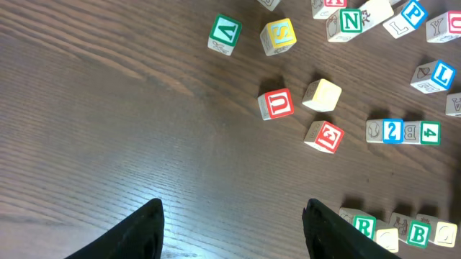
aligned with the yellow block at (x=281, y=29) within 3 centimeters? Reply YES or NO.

NO.

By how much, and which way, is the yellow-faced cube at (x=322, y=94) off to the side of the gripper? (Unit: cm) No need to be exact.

Right by 11 centimeters.

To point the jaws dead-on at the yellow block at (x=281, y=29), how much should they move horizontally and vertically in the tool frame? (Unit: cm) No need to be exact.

Right by 6 centimeters; up by 6 centimeters.

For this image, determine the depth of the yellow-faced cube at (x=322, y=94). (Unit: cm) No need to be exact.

Approx. 27 centimeters.

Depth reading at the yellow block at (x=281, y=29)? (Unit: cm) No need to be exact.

Approx. 27 centimeters.

